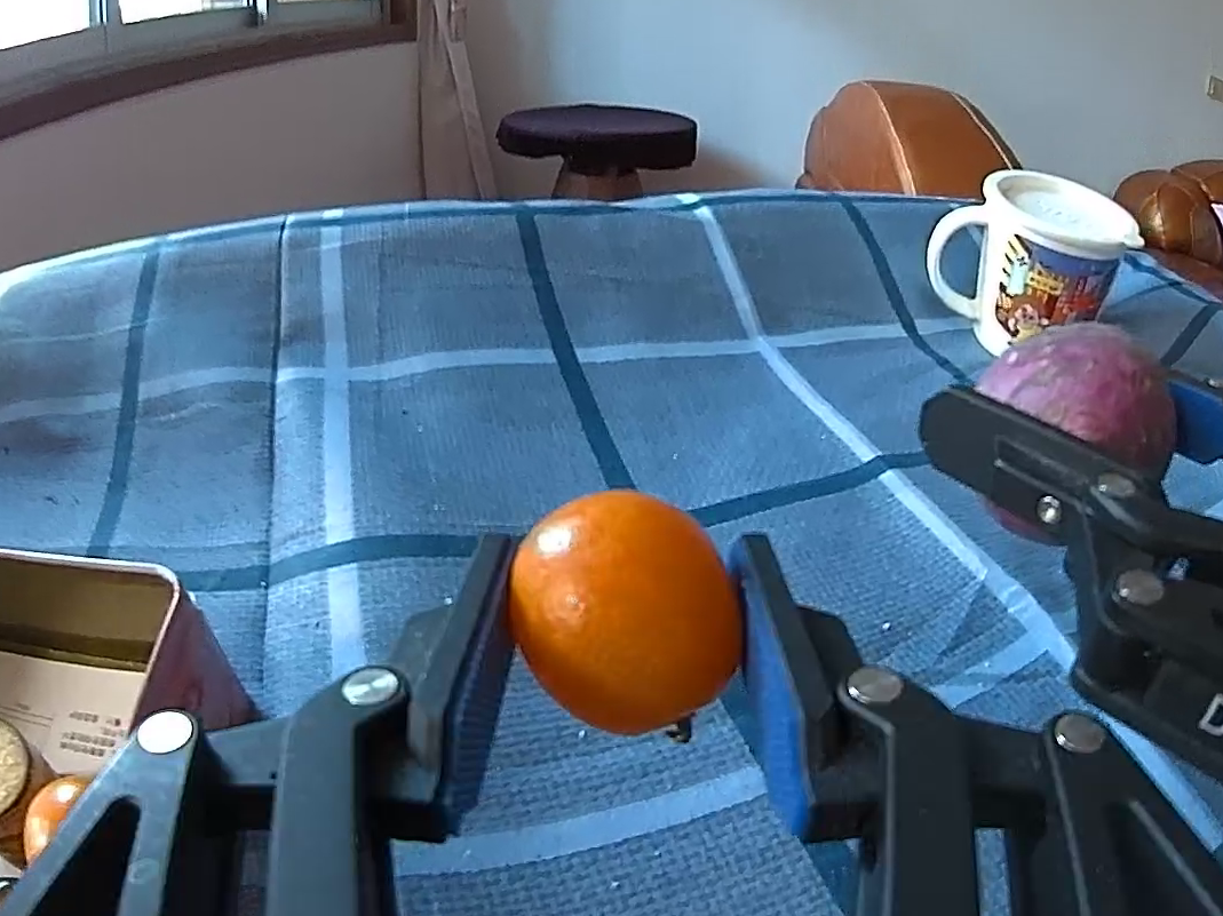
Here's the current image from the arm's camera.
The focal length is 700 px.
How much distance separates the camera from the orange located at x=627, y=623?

9.4 centimeters

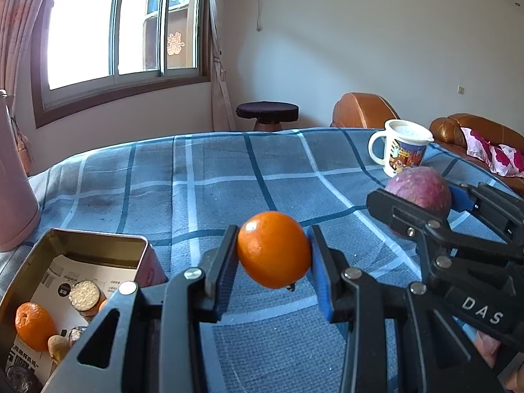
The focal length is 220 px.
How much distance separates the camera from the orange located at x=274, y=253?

9.4 centimeters

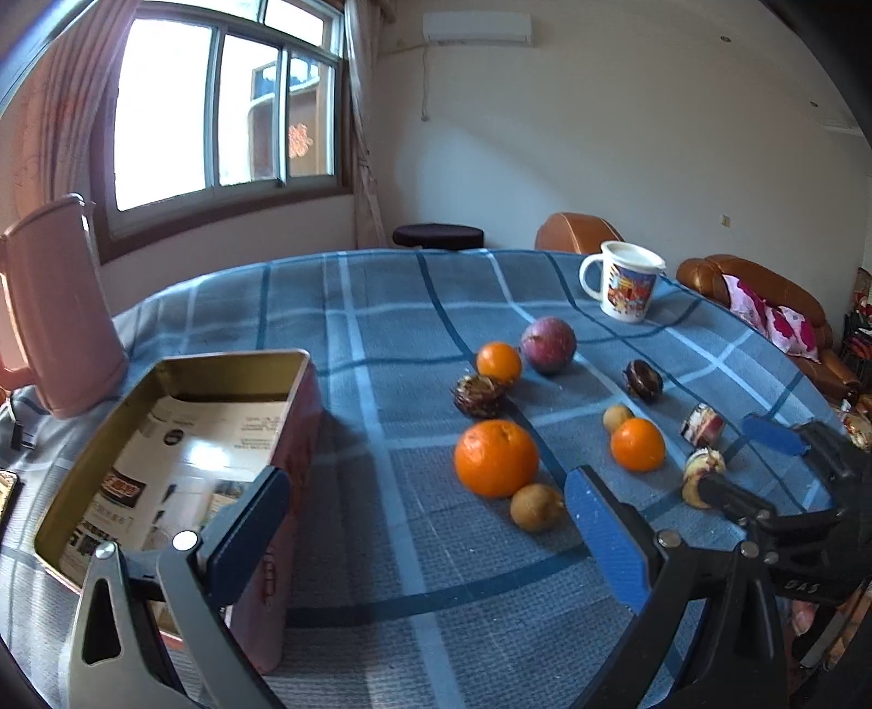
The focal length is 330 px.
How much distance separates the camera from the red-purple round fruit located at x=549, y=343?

26.7 centimeters

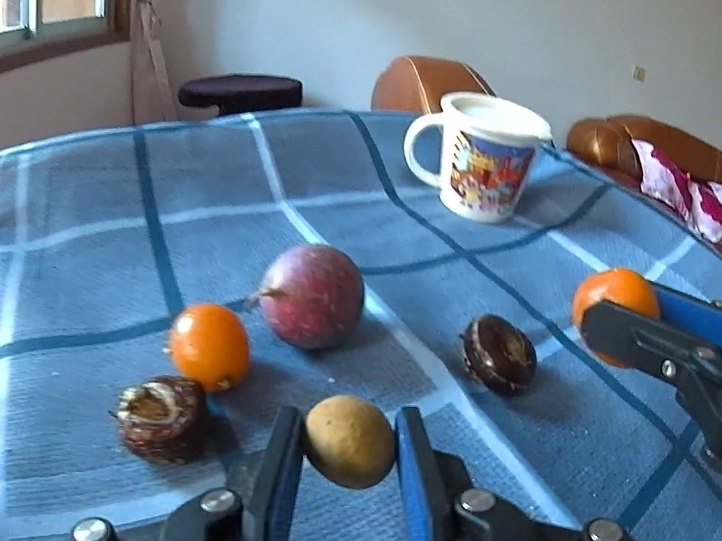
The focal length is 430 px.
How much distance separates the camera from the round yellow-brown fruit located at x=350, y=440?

10.6 centimeters

